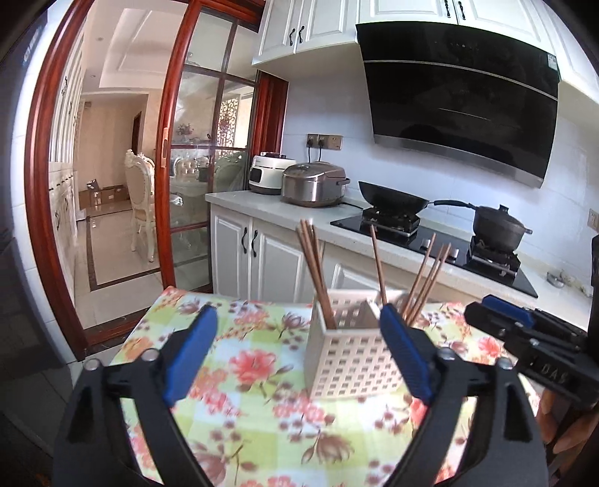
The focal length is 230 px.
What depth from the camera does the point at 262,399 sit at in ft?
0.890

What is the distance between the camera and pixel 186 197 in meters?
1.272

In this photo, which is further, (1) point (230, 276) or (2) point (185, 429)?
(1) point (230, 276)

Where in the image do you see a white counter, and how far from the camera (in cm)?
(270,208), 98.4 cm

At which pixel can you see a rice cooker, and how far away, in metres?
(313, 184), 1.047 metres

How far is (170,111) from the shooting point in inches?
36.89

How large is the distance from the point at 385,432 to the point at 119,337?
153.3 centimetres

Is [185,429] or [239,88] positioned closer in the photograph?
[185,429]

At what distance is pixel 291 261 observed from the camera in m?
0.930

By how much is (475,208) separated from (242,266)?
1.090m

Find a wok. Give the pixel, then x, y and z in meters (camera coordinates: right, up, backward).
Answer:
(393, 200), at (0.349, 0.167, -0.789)

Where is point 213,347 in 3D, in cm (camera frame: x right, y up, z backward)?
(-14.5, -17.3, -35.2)

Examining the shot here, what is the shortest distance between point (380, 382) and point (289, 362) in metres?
0.151

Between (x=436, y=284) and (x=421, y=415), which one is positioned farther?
(x=436, y=284)

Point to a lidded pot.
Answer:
[498, 225]

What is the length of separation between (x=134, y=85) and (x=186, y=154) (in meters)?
3.785

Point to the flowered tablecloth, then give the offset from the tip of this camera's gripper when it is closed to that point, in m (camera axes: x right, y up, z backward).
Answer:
(262, 420), offset (-0.047, -0.194, -0.108)

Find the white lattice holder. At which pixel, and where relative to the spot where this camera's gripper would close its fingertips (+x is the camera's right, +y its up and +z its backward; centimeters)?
(352, 360), offset (6.3, -9.8, -11.1)

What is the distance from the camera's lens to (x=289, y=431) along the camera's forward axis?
8.91 inches

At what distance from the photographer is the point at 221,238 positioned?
1.225 metres

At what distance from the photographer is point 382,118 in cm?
93.5

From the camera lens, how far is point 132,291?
1503mm

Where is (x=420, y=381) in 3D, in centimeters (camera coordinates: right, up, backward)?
(4.6, -5.2, -6.8)
